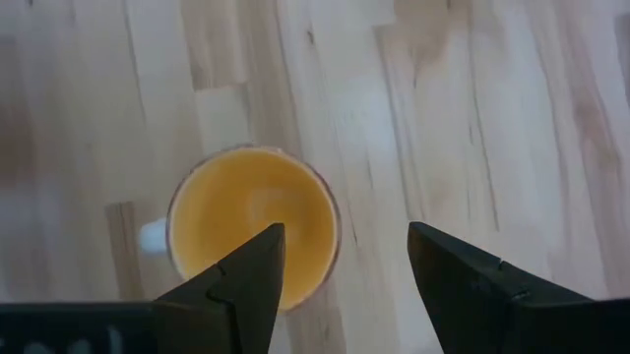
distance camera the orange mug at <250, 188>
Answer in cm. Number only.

16.2

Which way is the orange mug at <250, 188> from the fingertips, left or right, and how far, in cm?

left: 4.4

